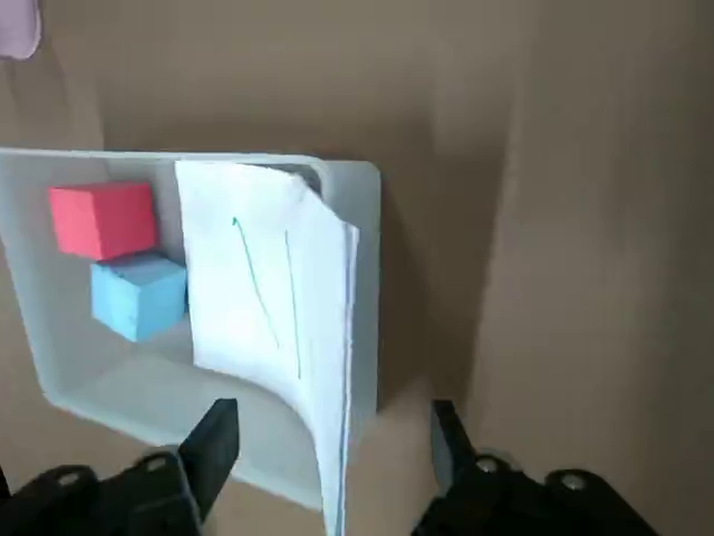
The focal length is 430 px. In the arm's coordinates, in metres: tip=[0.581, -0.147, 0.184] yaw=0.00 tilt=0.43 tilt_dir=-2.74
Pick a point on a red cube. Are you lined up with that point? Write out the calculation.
Red cube: pixel (105, 220)
Spot straight below the gripper: (450, 276)
Offset right in the image ≈ -0.296 m
Offset up in the image ≈ 0.031 m
Image right, in the arm's axes = (cos(yaw), sin(yaw)) = (cos(0.00), sin(0.00)) = (1.000, 0.000)
Image up, in the arm's axes = (-sin(yaw), cos(yaw)) = (0.000, 1.000)
Move = offset right × image right + offset up × image up = -0.296 × (1.000, 0.000) + 0.031 × (0.000, 1.000) = (-0.296, 0.031) m
Goal = tip + move = (0.581, -0.147) + (-0.296, 0.031) = (0.285, -0.116) m
Distance to move = √((-0.296)² + 0.031²) = 0.298 m
Lined up (within 0.02 m)? 0.298 ≥ 0.02, so no
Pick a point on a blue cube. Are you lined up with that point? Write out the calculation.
Blue cube: pixel (140, 289)
Spot straight below the gripper: (450, 276)
Offset right in the image ≈ -0.260 m
Offset up in the image ≈ -0.028 m
Image right, in the arm's axes = (cos(yaw), sin(yaw)) = (cos(0.00), sin(0.00)) = (1.000, 0.000)
Image up, in the arm's axes = (-sin(yaw), cos(yaw)) = (0.000, 1.000)
Move = offset right × image right + offset up × image up = -0.260 × (1.000, 0.000) + (-0.028) × (0.000, 1.000) = (-0.260, -0.028) m
Goal = tip + move = (0.581, -0.147) + (-0.260, -0.028) = (0.321, -0.175) m
Distance to move = √((-0.260)² + (-0.028)²) = 0.262 m
Lined up (within 0.02 m)? 0.262 ≥ 0.02, so no
